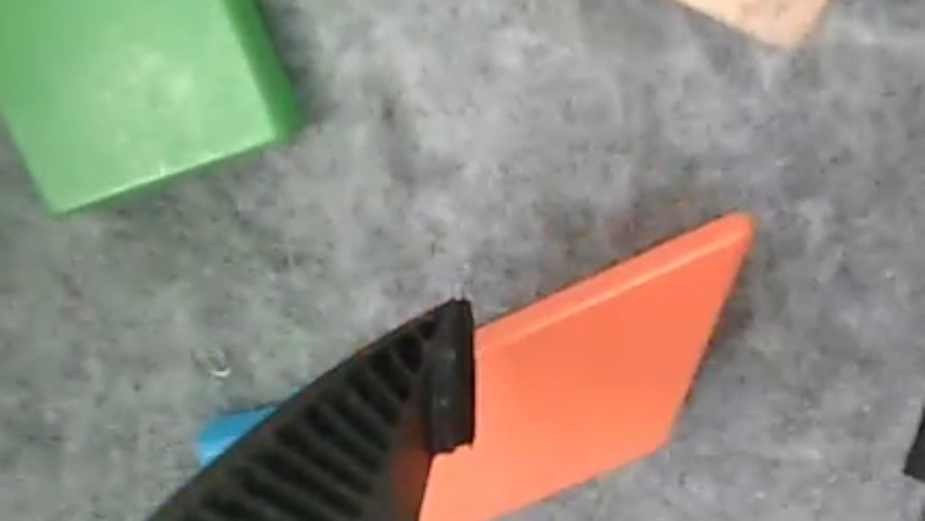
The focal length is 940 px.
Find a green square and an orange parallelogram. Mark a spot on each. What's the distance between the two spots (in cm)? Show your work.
Green square: pixel (110, 23), depth ≈ 12.3 cm
Orange parallelogram: pixel (585, 372), depth ≈ 13.6 cm
Difference in the image plane ≈ 7.9 cm
Depth difference = 13.6 − 12.3 = 1.3 cm
Total distance = √(difference in the image plane² + depth difference²) = √(7.9² + 1.3²) = 8.0 cm
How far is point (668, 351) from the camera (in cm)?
13.4
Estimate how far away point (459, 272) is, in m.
0.139
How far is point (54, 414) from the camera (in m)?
0.150
